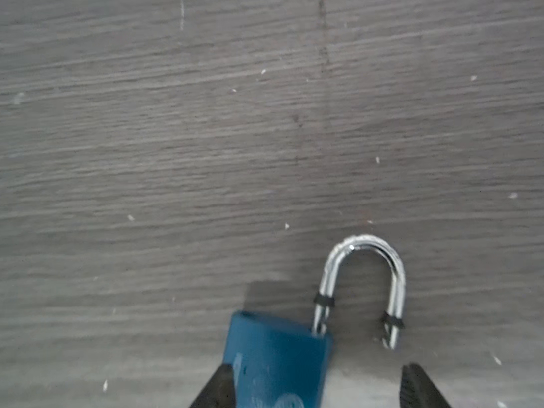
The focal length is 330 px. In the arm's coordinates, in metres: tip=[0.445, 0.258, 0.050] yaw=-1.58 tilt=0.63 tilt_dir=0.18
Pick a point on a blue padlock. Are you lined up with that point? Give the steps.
Blue padlock: at (278, 355)
Where the gripper would land if lowered straight down: (326, 352)
Offset right in the image ≈ -0.017 m
Offset up in the image ≈ 0.000 m
Image right, in the arm's axes = (cos(yaw), sin(yaw)) = (cos(-1.58), sin(-1.58)) = (-0.009, -1.000)
Image up, in the arm's axes = (-sin(yaw), cos(yaw)) = (1.000, -0.009)
Move = offset right × image right + offset up × image up = -0.017 × (-0.009, -1.000) + 0.000 × (1.000, -0.009) = (0.000, 0.017) m
New position = tip + move = (0.445, 0.258) + (0.000, 0.017) = (0.445, 0.275) m
Length of the move = √(0.000² + 0.017²) = 0.017 m
Lined up (within 0.02 m)? 0.017 < 0.02, so yes
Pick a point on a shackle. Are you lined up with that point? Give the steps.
Shackle: at (358, 243)
Where the gripper would land if lowered straight down: (326, 352)
Offset right in the image ≈ 0.011 m
Offset up in the image ≈ 0.036 m
Image right, in the arm's axes = (cos(yaw), sin(yaw)) = (cos(-1.58), sin(-1.58)) = (-0.009, -1.000)
Image up, in the arm's axes = (-sin(yaw), cos(yaw)) = (1.000, -0.009)
Move = offset right × image right + offset up × image up = 0.011 × (-0.009, -1.000) + 0.036 × (1.000, -0.009) = (0.036, -0.011) m
New position = tip + move = (0.445, 0.258) + (0.036, -0.011) = (0.481, 0.247) m
Length of the move = √(0.036² + (-0.011)²) = 0.038 m
Lined up (within 0.02 m)? 0.038 ≥ 0.02, so no
